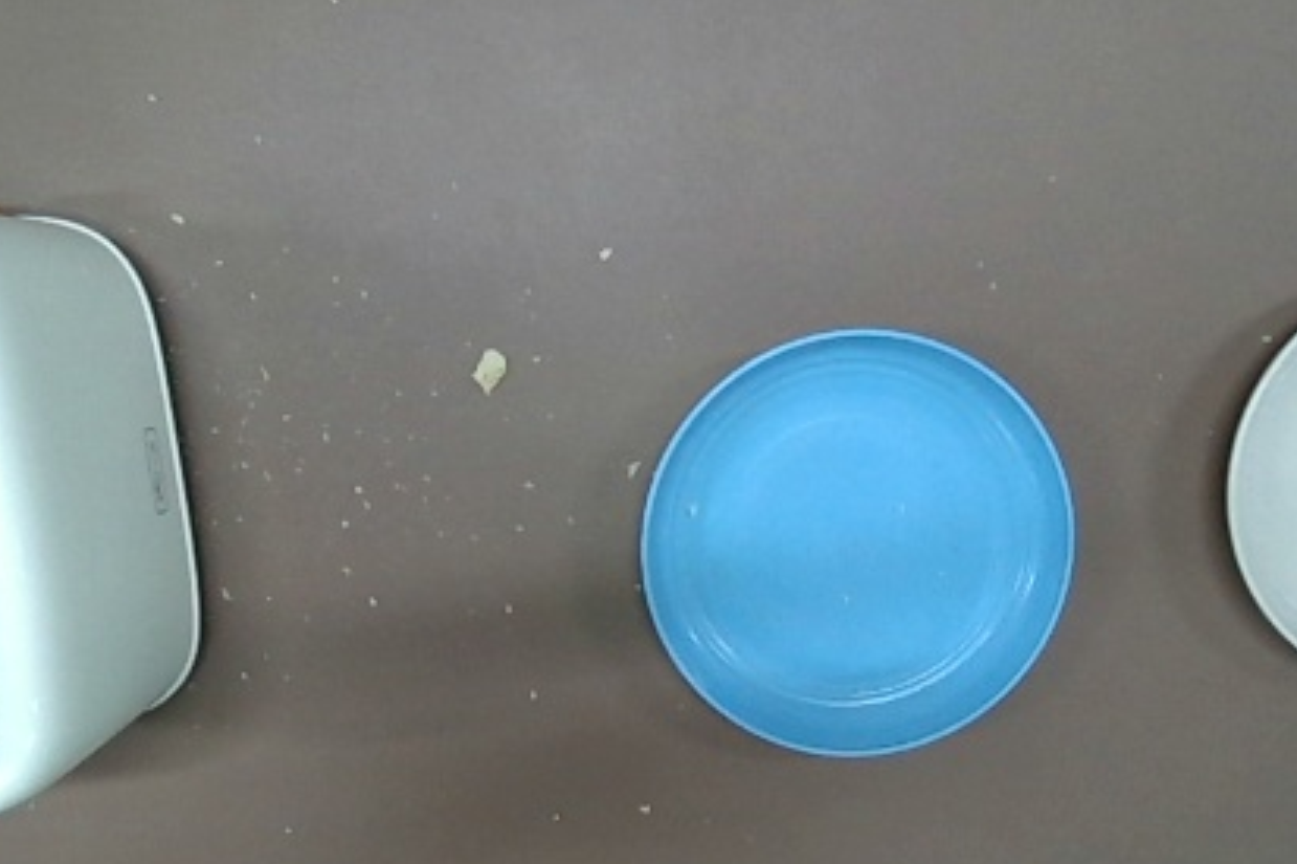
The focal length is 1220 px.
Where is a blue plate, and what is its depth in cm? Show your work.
Pixel: (862, 504)
Edge pixels: (645, 543), (1072, 543)
Span in pixels = 1072 - 645 = 427 px
Physical span ≈ 19.5 cm
Depth = focal length × physical span / span in pixels = 1220 × 19.5 / 427 = 55.7 cm
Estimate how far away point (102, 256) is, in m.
0.53
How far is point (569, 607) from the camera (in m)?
0.58
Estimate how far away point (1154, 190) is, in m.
0.56
